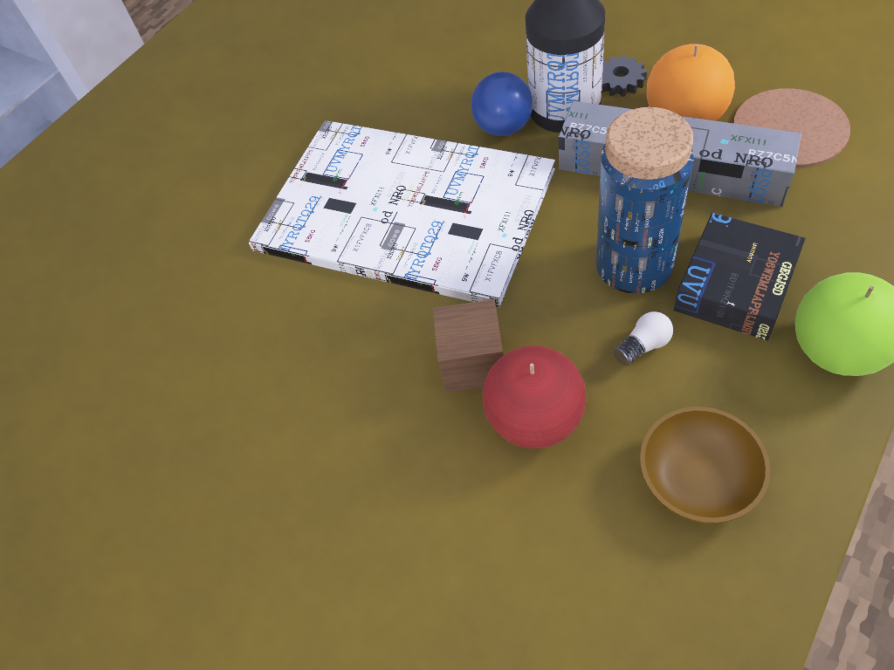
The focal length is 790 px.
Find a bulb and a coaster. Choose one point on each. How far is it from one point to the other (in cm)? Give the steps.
Bulb: at (644, 338), depth ≈ 57.6 cm
Coaster: at (801, 117), depth ≈ 70.1 cm
Gap across the image ≈ 26.0 cm
Depth gap = 70.1 - 57.6 = 12.5 cm
Total distance = sqrt(gap across the image^2 + depth gap^2) = sqrt(26.0^2 + 12.5^2) = 28.8 cm
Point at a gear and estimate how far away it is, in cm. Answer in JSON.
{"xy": [625, 82], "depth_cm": 74.6}
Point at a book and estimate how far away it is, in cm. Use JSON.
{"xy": [408, 210], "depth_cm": 68.9}
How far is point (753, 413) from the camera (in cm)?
55.8
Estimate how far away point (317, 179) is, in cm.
72.5
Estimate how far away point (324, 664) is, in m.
0.50
